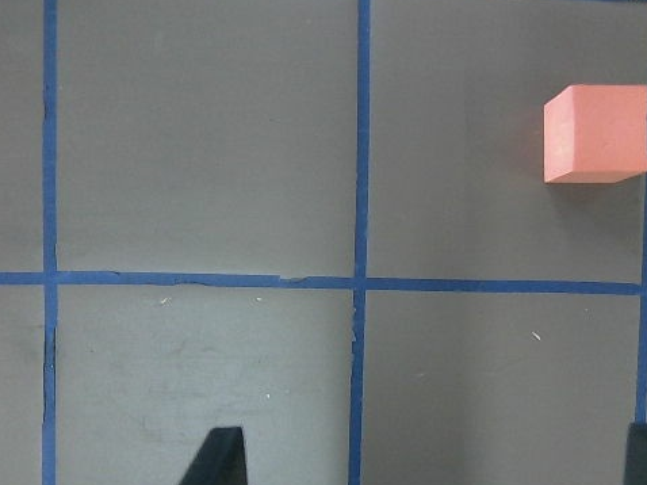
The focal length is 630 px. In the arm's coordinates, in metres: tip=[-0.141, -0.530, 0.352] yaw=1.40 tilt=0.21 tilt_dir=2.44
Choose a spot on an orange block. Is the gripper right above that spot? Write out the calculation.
Orange block: at (596, 123)
Spot straight below the gripper: (367, 322)
Offset right in the picture ≈ 0.165 m
Offset up in the picture ≈ 0.145 m
Picture right, in the arm's axes = (cos(yaw), sin(yaw)) = (cos(1.40), sin(1.40)) = (0.170, 0.985)
Picture up, in the arm's axes = (-sin(yaw), cos(yaw)) = (-0.985, 0.170)
Move = offset right * picture right + offset up * picture up = 0.165 * (0.170, 0.985) + 0.145 * (-0.985, 0.170) = (-0.115, 0.187) m
New position = tip + move = (-0.141, -0.530) + (-0.115, 0.187) = (-0.256, -0.343) m
Distance to move = sqrt((-0.115)^2 + 0.187^2) = 0.220 m
Lined up (within 0.02 m)? 0.220 >= 0.02, so no
